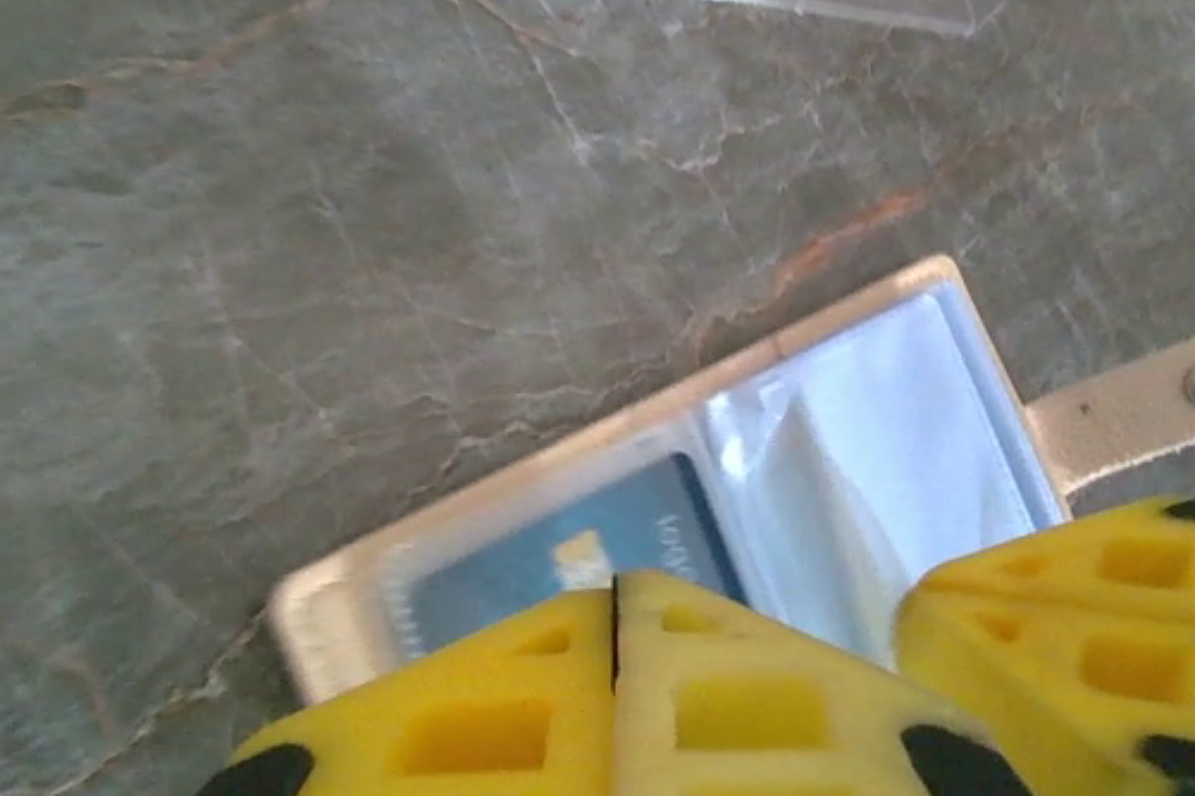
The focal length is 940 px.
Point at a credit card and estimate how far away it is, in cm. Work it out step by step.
Position in the image: (649, 520)
Opposite edges: (403, 648), (717, 526)
Span in the image = √((717 - 403)² + (648 - 526)²) = 337 px
Physical span ≈ 5.6 cm
Depth = focal length × physical span / span in the image = 940 × 5.6 / 337 = 15.6 cm
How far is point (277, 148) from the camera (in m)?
0.151
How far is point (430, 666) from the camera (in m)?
0.072
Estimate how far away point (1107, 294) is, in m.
0.251
